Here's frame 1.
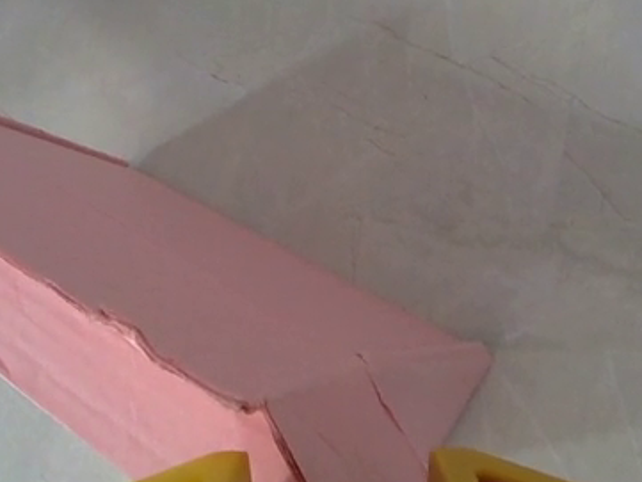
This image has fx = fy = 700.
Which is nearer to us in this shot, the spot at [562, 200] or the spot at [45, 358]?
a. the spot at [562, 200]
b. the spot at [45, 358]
b
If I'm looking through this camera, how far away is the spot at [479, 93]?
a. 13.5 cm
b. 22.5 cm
b
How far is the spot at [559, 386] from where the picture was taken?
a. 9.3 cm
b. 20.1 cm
b
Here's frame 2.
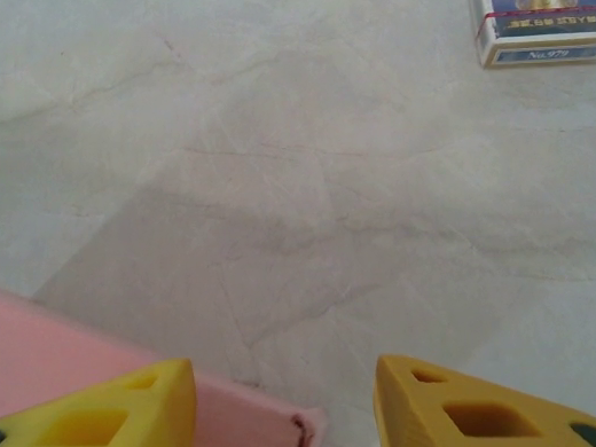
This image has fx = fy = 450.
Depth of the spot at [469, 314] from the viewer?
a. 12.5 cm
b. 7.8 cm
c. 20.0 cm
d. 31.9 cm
c
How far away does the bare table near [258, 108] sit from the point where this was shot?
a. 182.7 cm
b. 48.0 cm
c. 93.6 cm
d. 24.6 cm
d
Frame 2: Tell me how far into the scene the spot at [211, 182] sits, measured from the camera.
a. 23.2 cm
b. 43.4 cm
a
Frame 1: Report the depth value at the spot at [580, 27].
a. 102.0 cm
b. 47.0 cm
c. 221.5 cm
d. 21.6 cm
d
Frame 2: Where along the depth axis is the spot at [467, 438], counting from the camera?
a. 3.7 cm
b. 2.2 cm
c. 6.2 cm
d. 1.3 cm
c
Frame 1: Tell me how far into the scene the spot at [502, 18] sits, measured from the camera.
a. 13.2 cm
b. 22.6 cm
b
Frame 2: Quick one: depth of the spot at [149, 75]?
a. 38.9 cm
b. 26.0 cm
b
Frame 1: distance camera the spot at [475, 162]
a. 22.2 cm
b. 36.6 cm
a
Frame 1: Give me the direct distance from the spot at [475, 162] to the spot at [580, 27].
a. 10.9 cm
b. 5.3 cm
b
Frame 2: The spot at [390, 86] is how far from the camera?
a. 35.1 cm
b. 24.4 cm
b
